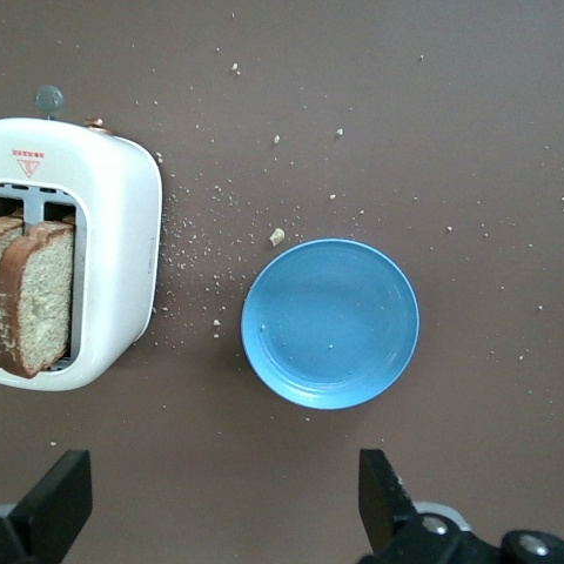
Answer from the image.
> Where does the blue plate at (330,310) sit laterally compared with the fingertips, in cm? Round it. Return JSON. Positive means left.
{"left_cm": -10}
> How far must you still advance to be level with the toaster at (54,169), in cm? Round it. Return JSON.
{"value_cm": 19}
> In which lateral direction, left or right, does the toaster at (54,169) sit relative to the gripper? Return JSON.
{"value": "left"}
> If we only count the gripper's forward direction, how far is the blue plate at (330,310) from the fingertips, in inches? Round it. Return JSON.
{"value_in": 14}
